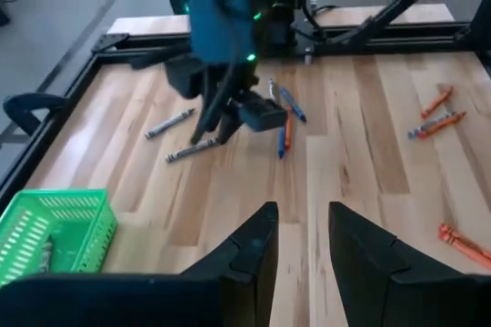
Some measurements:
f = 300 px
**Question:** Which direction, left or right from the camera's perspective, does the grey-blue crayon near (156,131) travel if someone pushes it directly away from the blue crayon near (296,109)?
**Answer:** left

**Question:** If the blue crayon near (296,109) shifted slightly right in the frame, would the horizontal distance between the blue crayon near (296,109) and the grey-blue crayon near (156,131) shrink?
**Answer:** no

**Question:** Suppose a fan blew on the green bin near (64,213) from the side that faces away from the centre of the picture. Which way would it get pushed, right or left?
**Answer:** right

